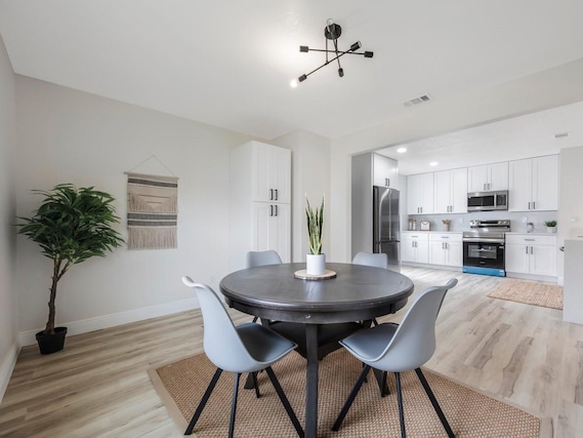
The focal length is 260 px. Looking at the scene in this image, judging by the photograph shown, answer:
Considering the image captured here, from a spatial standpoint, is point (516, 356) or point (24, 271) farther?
point (24, 271)

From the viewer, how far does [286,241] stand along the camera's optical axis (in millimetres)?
3840

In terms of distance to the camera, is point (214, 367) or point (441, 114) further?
point (441, 114)

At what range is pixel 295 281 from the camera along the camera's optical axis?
5.61ft

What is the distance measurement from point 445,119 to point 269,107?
2.01 m

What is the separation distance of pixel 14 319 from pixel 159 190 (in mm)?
1732

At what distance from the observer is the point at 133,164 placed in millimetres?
3228

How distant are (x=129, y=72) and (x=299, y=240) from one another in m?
2.68

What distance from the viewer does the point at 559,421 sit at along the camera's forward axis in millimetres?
1444

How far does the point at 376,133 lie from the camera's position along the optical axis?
11.8ft

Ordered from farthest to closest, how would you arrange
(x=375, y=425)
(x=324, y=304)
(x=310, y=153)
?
(x=310, y=153) → (x=375, y=425) → (x=324, y=304)

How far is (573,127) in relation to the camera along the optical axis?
139 inches

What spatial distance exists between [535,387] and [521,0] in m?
2.57

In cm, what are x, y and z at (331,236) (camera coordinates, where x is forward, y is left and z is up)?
(418, -65, -28)

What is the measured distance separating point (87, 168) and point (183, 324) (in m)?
1.98

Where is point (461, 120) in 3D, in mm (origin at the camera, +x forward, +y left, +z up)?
(2742, -1841, 1058)

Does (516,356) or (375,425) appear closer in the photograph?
(375,425)

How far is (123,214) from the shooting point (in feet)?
10.3

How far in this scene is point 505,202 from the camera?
18.0 ft

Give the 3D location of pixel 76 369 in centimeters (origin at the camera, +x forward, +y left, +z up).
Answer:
(219, 168, -119)

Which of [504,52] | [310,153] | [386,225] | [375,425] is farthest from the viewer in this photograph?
[386,225]

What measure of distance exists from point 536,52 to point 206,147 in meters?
3.64

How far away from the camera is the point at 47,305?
2.73 m
